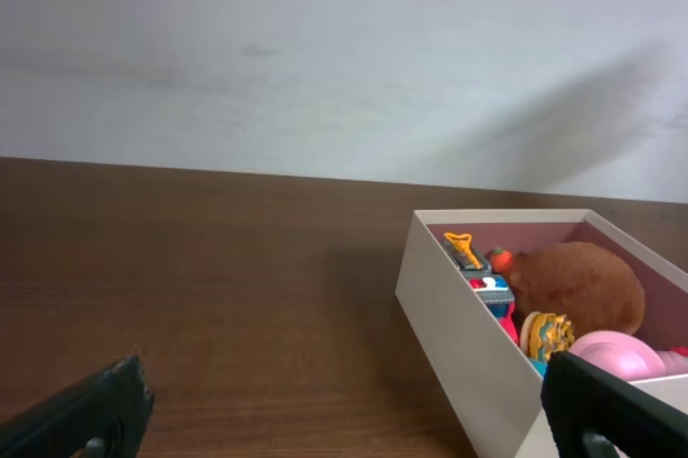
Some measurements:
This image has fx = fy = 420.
<question>sideways offset the brown plush vs gripper
Give it in metres. Positive means left.</question>
<answer>-0.180</answer>
<question>Work out how far the brown plush is from the camera's viewpoint. Give it in metres.</question>
<answer>0.335</answer>
